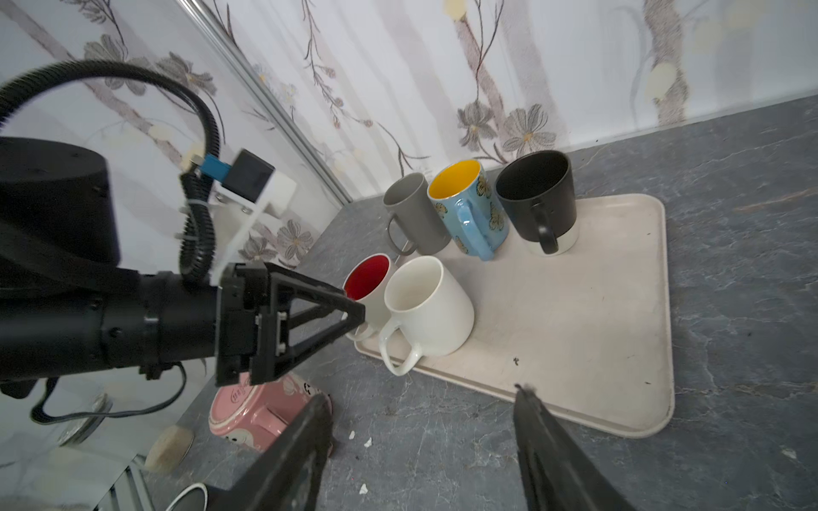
Prompt: Work out the camera-relative left/right, up/down and forward/back move that takes the black mug at (535, 183) to the spot where the pink cartoon mug at (251, 410) is.
Options: left by 33.3cm / up by 24.3cm / back by 7.2cm | right by 33.3cm / down by 24.3cm / back by 7.2cm | left by 33.3cm / down by 24.3cm / back by 7.2cm | right by 33.3cm / up by 24.3cm / back by 7.2cm
Response: left by 33.3cm / down by 24.3cm / back by 7.2cm

Prompt: From the wrist camera's view, toward which side should the handle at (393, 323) be moved to get in line with the gripper?
Options: left | right
Response: right

Prompt: is the pink cartoon mug at (251, 410) down or up from the tray at (572, 331) in the photo? one word answer
Options: down | up
Response: down

